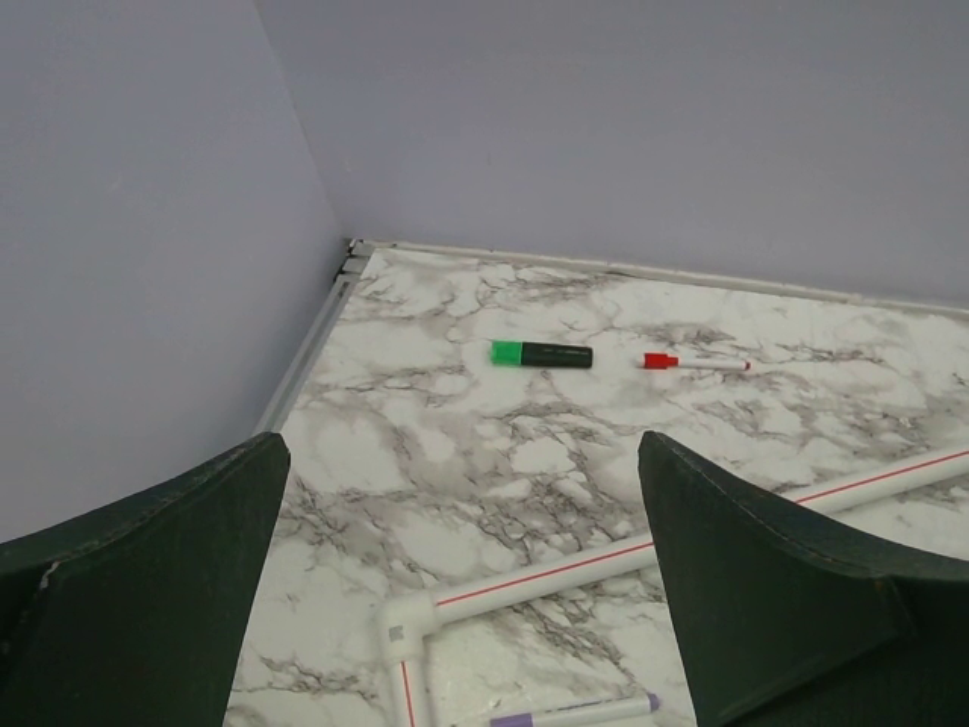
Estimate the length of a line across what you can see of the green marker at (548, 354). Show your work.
Real size ≈ 10.3 cm
Edge pixels: (492, 352), (592, 356)
Size in pixels = √((592 − 492)² + (356 − 352)²) = 100 px
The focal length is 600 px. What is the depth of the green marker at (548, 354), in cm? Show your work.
Distance = focal length × real size ÷ size in pixels = 600 × 10.3 ÷ 100 = 61.8 cm
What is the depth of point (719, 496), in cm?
9.9
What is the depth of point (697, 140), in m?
0.558
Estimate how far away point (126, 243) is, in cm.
45.2
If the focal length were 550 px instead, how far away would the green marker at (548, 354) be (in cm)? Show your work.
Distance = focal length × real size ÷ size in pixels = 550 × 10.3 ÷ 100 = 56.6 cm
